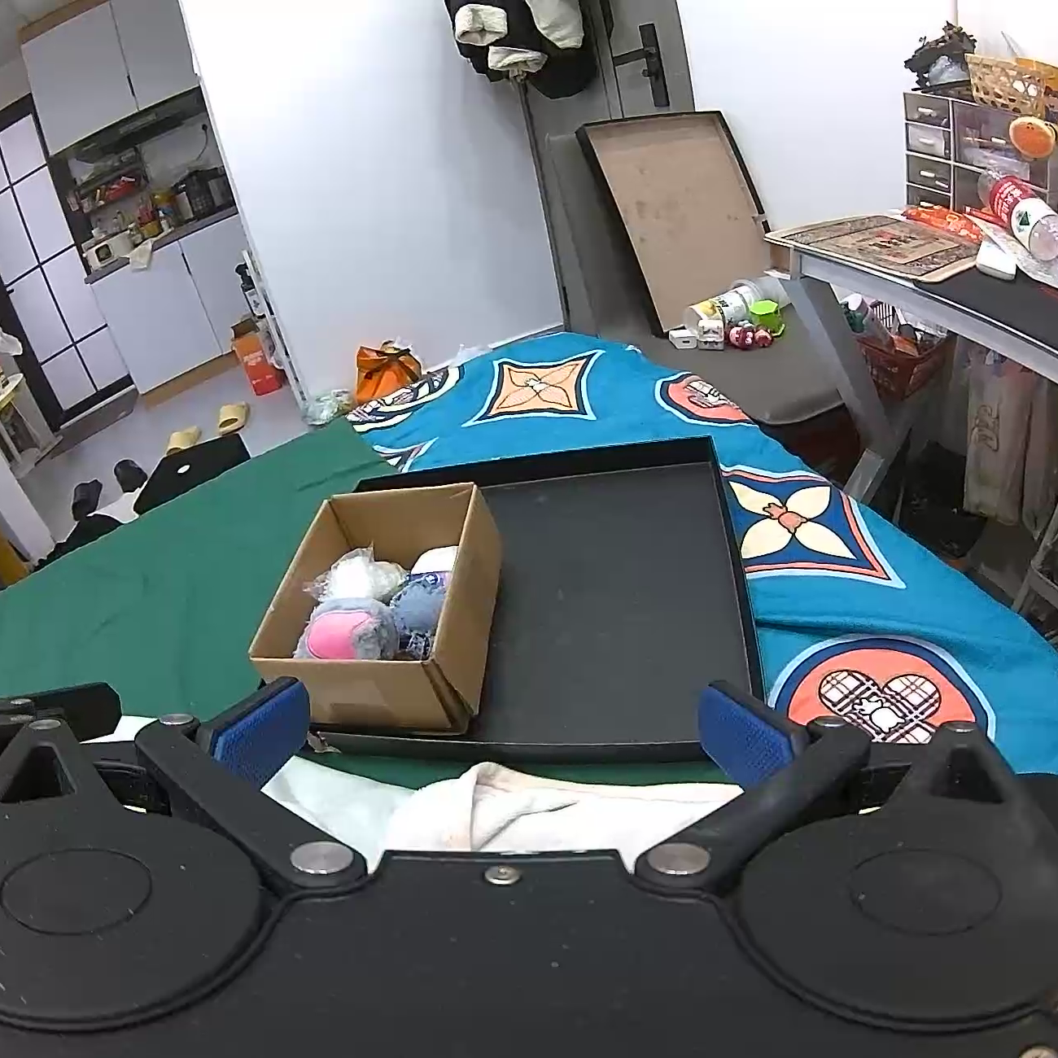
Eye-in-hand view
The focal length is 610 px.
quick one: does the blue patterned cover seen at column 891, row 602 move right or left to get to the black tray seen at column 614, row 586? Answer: left
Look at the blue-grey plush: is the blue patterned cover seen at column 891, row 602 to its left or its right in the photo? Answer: right
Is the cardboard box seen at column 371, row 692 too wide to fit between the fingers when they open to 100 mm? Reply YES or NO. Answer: YES
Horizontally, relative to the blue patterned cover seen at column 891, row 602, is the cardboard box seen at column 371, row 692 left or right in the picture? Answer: left
